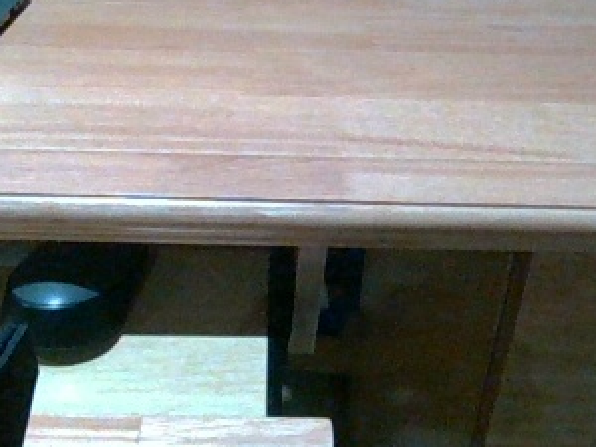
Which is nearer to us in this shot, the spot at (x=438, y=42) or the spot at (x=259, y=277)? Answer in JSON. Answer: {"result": "spot at (x=259, y=277)"}
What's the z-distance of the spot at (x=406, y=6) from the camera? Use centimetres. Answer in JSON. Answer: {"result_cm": 57.1}
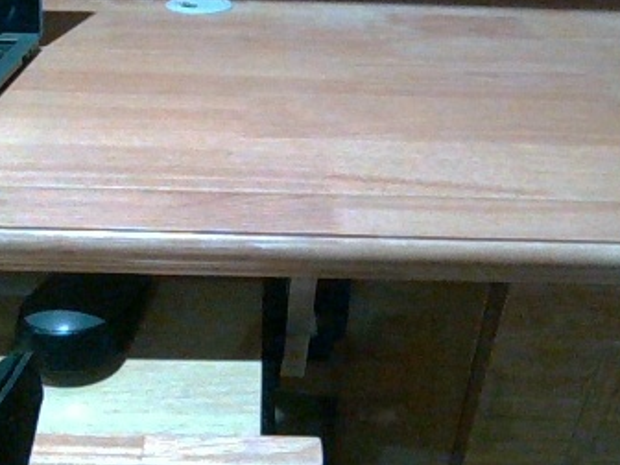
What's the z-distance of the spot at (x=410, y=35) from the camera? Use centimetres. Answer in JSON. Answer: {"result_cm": 62.3}
